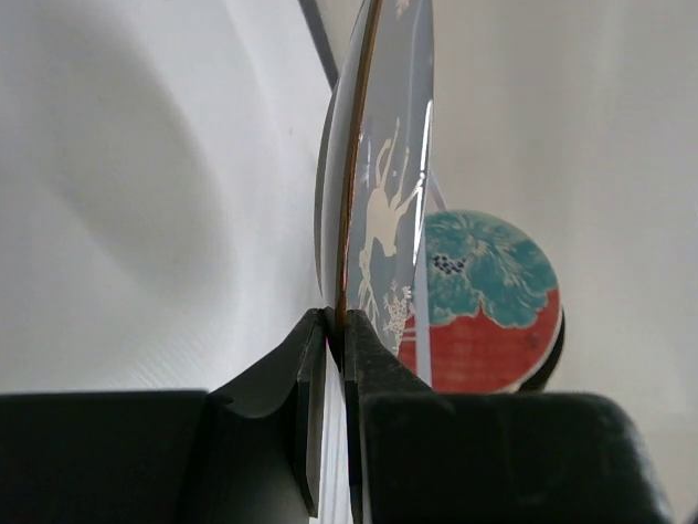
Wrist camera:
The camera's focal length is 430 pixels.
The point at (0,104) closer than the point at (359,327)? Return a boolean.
false
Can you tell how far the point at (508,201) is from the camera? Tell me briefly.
Maybe 65.2 cm.
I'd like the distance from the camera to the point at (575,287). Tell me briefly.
About 73.5 cm.
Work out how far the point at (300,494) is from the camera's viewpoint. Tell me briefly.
Estimated at 7.3 cm.
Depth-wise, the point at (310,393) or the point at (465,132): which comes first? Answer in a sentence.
The point at (310,393) is closest.
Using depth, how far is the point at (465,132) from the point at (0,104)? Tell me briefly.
Around 52.7 cm.
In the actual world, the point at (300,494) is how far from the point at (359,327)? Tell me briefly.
~5.3 cm
